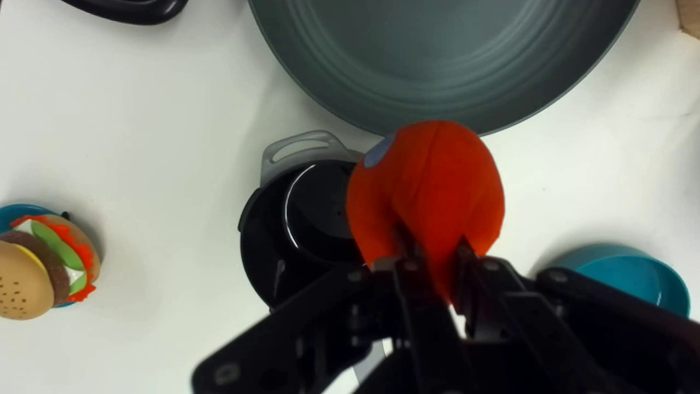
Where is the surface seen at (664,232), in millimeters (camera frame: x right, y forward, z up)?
(257, 330, -29)

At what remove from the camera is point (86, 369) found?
39.5cm

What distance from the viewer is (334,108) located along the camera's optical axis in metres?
0.272

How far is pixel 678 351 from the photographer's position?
92mm

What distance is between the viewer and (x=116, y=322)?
0.376 metres

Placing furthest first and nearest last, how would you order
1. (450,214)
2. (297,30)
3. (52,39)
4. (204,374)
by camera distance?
1. (52,39)
2. (297,30)
3. (450,214)
4. (204,374)

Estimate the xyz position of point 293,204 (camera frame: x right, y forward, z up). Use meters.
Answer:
(-0.047, 0.328, -0.005)

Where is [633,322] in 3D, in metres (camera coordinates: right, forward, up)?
(0.071, 0.101, -0.031)

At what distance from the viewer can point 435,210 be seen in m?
0.150

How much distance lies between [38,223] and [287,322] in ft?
1.004

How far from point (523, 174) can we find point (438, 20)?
0.135 meters

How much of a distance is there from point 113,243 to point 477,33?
0.342m

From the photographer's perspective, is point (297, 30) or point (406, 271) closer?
point (406, 271)

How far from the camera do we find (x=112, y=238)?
0.349 meters

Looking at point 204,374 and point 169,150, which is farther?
point 169,150

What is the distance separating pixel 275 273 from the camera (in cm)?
29.2

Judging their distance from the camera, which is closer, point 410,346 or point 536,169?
point 410,346

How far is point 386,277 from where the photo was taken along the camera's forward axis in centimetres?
13.0

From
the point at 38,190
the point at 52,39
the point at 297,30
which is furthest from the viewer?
the point at 38,190

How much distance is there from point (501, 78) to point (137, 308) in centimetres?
36.7

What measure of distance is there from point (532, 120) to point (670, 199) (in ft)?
0.437

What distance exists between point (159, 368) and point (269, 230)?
0.682 feet

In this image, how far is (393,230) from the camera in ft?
0.526
